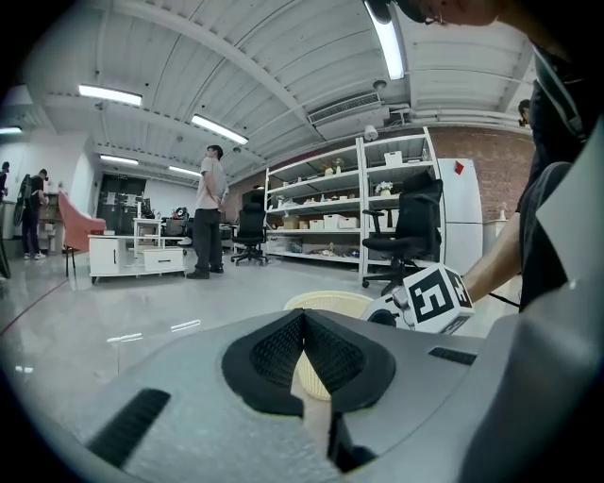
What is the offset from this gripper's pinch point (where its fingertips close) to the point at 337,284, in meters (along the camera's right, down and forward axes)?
(0.358, 0.416, 1.279)

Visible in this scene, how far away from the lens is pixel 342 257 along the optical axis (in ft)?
6.854

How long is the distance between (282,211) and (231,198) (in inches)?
132.80

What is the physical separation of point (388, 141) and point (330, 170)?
3.233ft

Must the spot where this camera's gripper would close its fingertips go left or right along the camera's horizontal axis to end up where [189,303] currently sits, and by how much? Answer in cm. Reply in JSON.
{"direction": "left", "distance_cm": 77.0}

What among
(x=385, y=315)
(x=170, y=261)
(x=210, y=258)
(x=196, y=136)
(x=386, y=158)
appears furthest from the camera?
(x=196, y=136)

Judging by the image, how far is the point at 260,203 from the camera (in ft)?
11.099

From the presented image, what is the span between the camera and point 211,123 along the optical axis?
190.8 centimetres

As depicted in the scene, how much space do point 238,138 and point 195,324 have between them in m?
3.265

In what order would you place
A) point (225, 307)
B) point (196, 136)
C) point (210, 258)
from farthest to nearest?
point (196, 136) → point (210, 258) → point (225, 307)

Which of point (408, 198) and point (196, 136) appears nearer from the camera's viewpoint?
point (408, 198)

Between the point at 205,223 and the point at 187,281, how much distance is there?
2.081 ft

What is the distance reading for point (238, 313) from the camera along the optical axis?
2.462ft

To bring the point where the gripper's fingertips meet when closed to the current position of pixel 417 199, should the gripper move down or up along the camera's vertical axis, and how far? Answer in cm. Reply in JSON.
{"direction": "up", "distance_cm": 30.8}

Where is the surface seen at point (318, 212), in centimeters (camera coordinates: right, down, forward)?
(34.5, -52.8, 285.2)

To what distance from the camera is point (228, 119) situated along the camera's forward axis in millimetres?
2266

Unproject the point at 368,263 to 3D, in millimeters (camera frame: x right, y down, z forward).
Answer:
(894, 336, 1780)

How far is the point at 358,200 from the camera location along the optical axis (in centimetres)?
188.4

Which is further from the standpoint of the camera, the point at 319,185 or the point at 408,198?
the point at 319,185

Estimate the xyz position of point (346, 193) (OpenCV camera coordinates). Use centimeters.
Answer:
(86.5, -85.7, 258.3)

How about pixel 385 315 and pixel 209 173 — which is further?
pixel 209 173

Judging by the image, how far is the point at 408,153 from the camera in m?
1.784

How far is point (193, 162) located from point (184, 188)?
1430mm

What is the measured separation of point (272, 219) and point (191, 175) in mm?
4057

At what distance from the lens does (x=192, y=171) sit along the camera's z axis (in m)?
3.731

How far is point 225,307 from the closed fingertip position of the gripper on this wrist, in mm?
950

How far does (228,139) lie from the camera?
2937 millimetres
